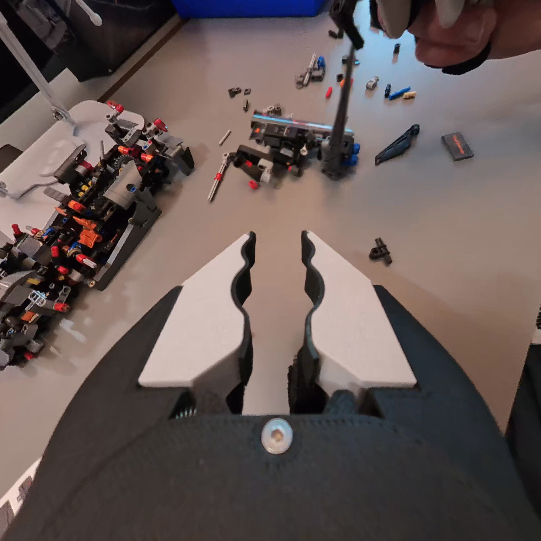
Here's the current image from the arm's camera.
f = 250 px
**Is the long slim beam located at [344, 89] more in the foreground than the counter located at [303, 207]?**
Yes.

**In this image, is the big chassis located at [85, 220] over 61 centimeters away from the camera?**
No.

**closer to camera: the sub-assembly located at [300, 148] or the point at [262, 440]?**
point at [262, 440]

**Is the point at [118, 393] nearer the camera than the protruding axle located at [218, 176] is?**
Yes.

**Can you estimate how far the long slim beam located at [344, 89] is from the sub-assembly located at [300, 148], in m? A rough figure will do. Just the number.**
0.07

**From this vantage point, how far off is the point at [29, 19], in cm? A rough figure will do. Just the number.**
36

